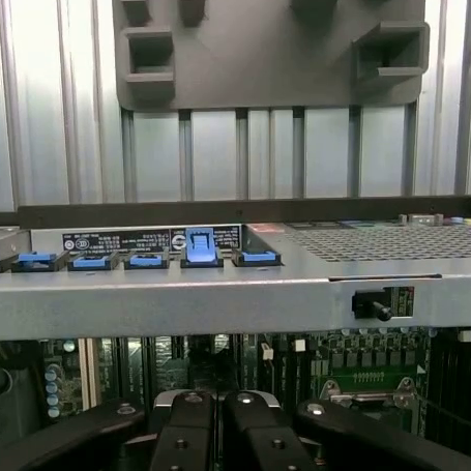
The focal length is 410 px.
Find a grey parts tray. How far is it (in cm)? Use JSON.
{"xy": [199, 47], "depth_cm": 27.1}
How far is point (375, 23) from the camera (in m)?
0.270
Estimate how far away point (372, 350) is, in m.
0.287
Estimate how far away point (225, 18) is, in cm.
26.8
